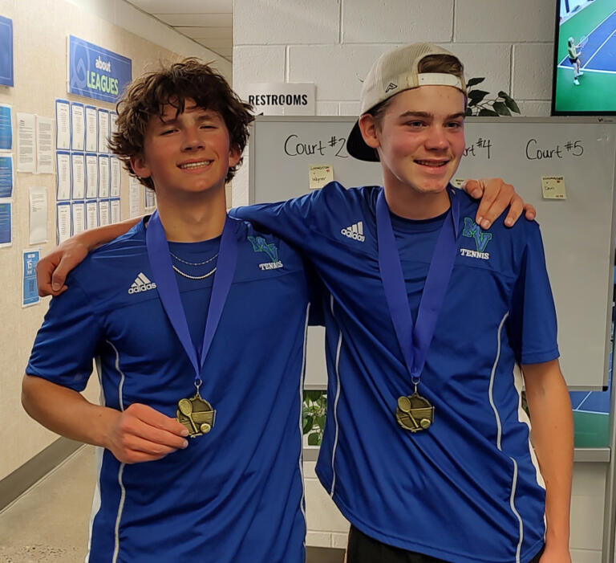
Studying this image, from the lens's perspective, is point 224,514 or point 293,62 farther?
point 293,62

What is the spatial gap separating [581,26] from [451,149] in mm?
1783

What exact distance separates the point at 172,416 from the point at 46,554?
2.46 metres

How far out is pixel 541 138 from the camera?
261cm

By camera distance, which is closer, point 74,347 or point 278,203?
point 74,347

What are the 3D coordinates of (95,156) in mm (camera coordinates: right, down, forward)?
(-1344, -793, 4770)

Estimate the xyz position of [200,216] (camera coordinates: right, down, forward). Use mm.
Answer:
(-204, -124, 1437)

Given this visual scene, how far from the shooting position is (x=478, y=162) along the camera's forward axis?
263cm

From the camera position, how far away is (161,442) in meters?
1.19

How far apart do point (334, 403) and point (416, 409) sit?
0.21m

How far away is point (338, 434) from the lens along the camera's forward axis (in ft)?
4.78

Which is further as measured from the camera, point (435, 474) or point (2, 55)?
point (2, 55)

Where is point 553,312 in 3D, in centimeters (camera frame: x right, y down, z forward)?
(45, 6, 140)

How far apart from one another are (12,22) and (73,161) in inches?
35.7

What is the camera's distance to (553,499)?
4.58ft

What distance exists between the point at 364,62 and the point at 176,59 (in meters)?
1.56

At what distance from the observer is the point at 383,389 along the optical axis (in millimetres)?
1372

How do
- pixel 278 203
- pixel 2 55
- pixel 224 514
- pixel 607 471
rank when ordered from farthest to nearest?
pixel 2 55 > pixel 607 471 > pixel 278 203 > pixel 224 514

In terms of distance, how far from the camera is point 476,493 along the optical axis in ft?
4.44

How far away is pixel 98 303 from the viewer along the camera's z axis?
1.34 meters

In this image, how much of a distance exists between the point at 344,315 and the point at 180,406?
14.3 inches

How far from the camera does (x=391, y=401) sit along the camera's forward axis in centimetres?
136

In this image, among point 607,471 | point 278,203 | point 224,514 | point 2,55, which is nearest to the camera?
point 224,514
